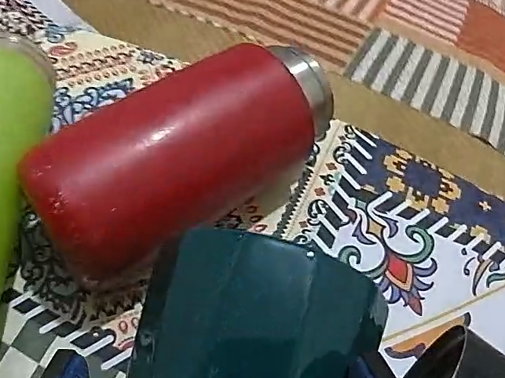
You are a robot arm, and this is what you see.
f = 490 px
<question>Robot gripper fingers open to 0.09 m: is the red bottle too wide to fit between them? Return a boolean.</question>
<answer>false</answer>
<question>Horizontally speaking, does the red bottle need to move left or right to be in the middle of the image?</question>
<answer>right</answer>
